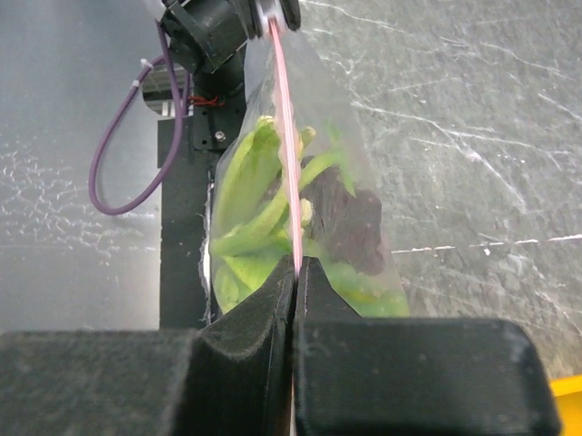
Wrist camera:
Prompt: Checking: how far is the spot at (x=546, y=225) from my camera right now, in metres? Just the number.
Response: 0.445

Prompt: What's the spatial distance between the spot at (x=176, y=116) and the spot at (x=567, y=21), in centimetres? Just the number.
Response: 54.9

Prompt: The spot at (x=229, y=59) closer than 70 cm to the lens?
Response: Yes

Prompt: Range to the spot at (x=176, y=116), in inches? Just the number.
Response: 19.3

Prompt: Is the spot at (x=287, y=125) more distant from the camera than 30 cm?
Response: No

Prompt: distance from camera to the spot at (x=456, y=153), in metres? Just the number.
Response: 0.476

